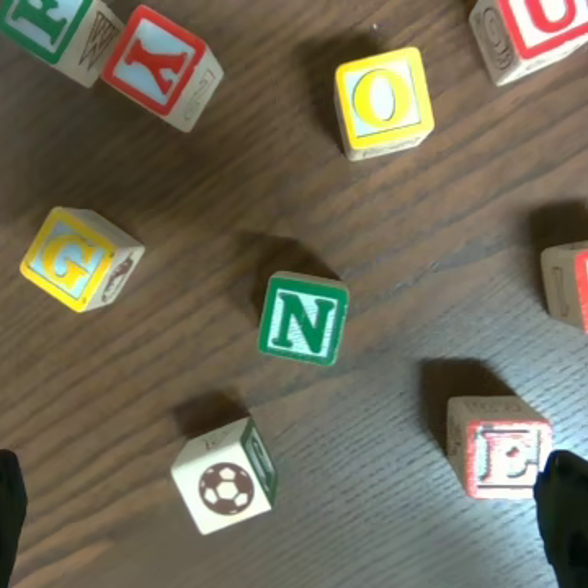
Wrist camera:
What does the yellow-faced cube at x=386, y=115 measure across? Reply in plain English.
That'd be about 3 centimeters.

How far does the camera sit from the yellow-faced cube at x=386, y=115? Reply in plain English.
Roughly 18 centimeters from the viewpoint.

